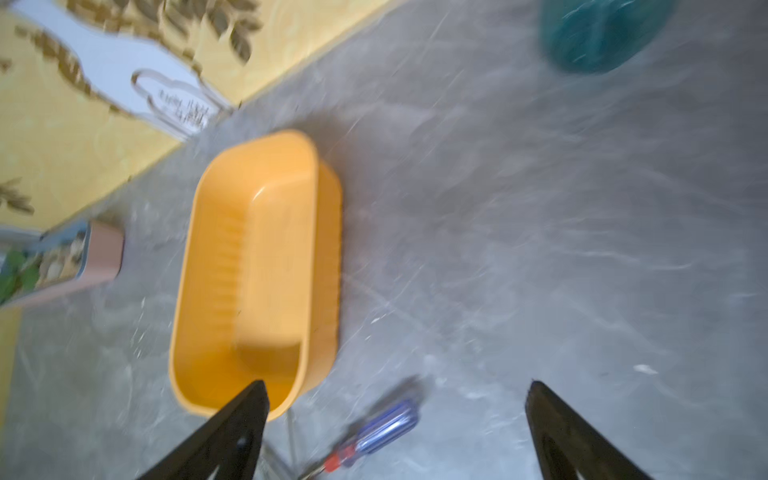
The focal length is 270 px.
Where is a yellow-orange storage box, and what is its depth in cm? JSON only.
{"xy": [257, 269], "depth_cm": 33.4}
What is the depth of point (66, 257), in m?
0.43
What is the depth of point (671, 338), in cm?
18.8
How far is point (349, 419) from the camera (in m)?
0.25
